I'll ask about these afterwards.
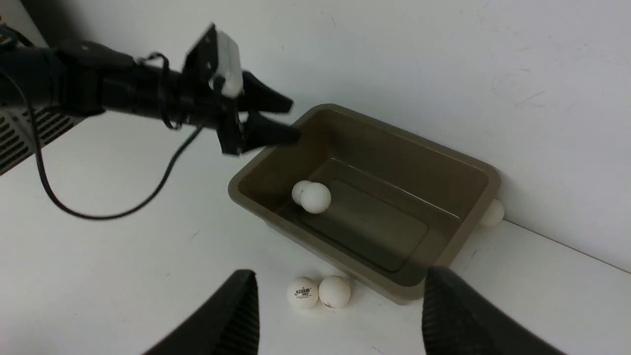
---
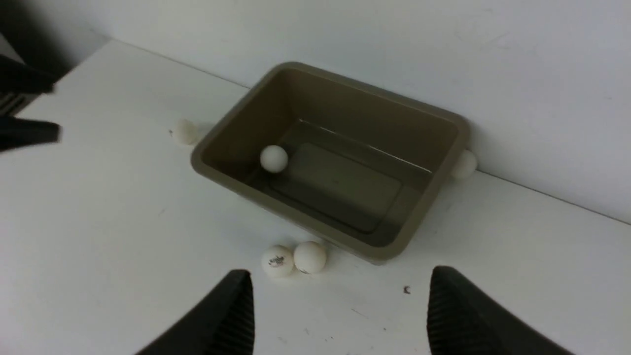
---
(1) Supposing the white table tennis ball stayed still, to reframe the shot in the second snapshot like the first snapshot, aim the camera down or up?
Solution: up
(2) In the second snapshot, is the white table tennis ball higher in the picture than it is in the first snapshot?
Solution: yes
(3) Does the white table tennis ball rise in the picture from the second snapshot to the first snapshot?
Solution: no
